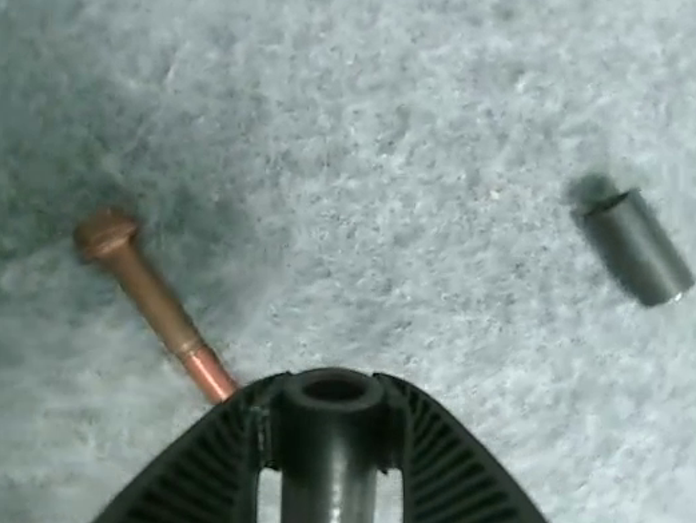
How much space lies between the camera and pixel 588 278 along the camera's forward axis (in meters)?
0.191

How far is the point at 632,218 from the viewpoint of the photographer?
6.98 inches

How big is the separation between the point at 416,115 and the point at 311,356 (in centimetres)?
8.2

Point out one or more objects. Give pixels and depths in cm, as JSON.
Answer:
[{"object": "bolt", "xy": [150, 302], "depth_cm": 17.7}, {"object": "dark sleeve", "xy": [327, 479], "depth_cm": 11.2}]

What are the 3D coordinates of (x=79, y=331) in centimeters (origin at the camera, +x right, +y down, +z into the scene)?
(-8.0, 2.1, 18.2)

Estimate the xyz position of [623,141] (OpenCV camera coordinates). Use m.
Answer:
(0.088, -0.039, 0.193)

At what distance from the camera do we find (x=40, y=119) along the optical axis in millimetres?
184

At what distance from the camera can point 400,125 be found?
18.9 centimetres

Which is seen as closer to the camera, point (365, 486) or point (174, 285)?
point (365, 486)

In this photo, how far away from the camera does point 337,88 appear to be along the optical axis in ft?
0.618

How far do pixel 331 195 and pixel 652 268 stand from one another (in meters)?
0.099

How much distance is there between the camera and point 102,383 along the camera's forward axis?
0.182 meters

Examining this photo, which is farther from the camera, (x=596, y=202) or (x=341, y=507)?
(x=596, y=202)

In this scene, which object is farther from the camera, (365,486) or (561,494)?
(561,494)

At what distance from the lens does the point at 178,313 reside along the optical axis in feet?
0.587

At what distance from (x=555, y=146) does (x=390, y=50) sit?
2.37 inches

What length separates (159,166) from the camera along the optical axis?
18.5cm
